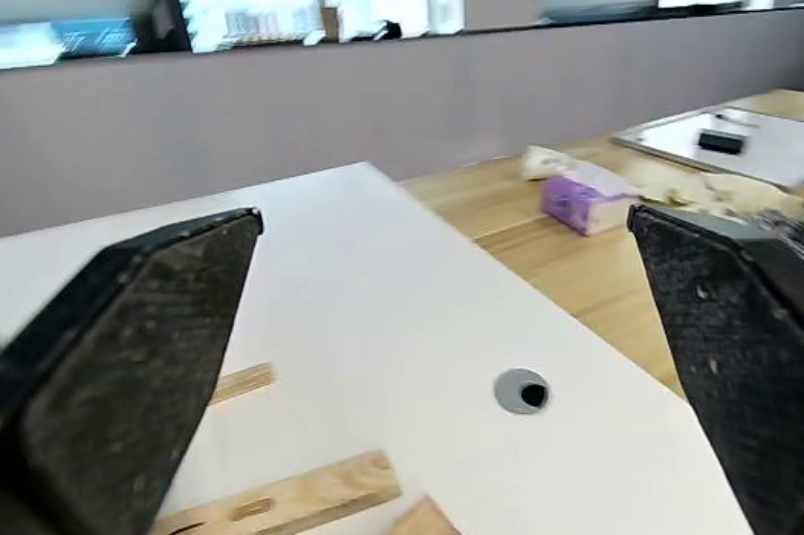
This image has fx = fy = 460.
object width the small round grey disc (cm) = 5.5
